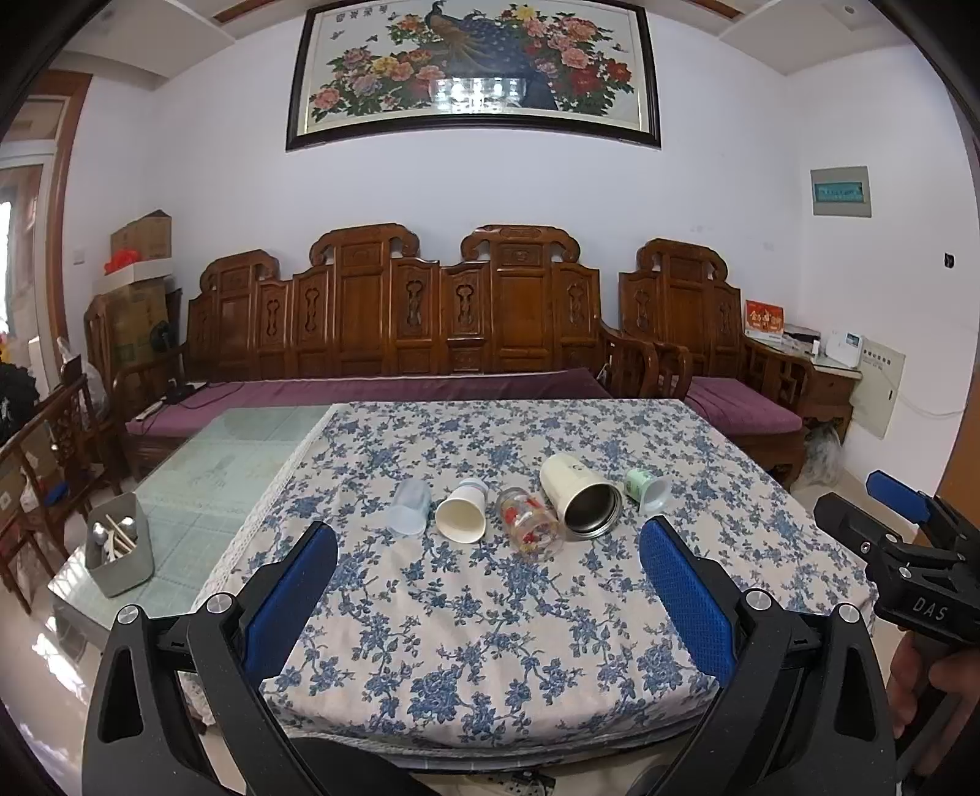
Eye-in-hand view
1. What's the actual width across the white paper cup? In centimeters, please. Answer in a sentence.
A gripper closing on the white paper cup needs an opening of about 7.0 centimetres.
2. how far between the white paper cup at (463, 512) and the table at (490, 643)
In centimeters, please. Answer in a sentence.
Measured in 3D, the distance from the white paper cup to the table is 19.6 centimetres.
3. I'd like to know which is nearer the camera: the carved wooden sofa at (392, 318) or the white paper cup. Answer in a sentence.
Measured from the camera, the closer of the carved wooden sofa and the white paper cup is the white paper cup.
